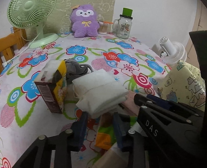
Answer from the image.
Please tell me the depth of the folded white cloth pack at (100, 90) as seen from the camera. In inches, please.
about 5.2 inches
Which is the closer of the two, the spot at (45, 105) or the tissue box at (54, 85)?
the tissue box at (54, 85)
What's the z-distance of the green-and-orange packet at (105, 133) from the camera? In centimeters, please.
about 10.0 centimeters
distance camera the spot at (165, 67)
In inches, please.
about 12.4 inches
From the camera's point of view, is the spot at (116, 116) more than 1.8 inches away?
yes
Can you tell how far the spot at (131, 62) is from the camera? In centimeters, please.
about 27.7 centimeters
